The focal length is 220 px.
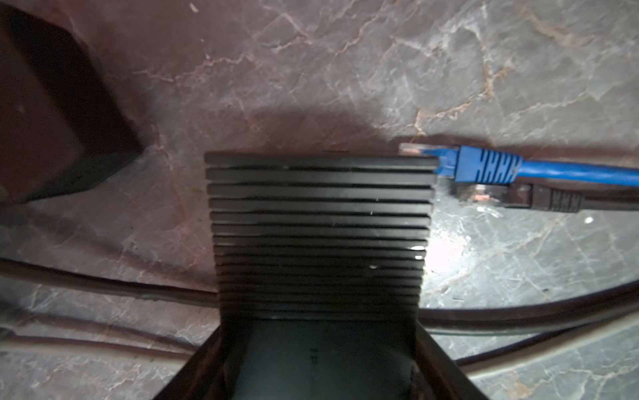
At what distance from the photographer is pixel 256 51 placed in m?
0.09

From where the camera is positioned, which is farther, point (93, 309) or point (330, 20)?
point (93, 309)

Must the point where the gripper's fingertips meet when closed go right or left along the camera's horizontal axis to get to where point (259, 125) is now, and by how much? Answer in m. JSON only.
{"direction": "left", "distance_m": 0.023}

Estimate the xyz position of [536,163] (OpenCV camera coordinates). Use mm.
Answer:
(84, -12, 86)

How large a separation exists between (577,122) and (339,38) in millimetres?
104

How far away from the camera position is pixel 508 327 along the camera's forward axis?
4.17 inches

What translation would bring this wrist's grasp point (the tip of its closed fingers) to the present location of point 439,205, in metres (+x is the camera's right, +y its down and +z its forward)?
(0.055, -0.048, 0.006)

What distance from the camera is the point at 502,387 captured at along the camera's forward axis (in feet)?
0.38

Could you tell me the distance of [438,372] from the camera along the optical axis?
6.1 cm

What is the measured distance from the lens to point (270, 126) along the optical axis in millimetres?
95

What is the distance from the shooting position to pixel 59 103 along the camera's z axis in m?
0.07

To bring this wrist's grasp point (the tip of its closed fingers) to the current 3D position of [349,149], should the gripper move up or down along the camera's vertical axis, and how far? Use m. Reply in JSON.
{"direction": "up", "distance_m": 0.070}

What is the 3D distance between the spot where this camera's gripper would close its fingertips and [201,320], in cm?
5.9

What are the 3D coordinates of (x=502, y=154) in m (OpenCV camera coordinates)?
(0.070, -0.015, 0.085)

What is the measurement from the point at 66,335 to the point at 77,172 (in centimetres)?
9.2

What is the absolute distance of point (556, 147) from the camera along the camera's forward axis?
9.5cm

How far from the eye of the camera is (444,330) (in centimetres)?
10.6

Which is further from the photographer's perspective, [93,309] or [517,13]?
[93,309]

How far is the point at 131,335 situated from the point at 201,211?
7.3 centimetres

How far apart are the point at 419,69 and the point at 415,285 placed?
7.7 centimetres

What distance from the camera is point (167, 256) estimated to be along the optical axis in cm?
10.6

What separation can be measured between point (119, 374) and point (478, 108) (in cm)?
21.0

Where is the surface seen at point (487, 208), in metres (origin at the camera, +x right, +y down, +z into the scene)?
(0.076, 0.004, 0.100)

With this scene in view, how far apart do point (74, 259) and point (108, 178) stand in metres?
0.04
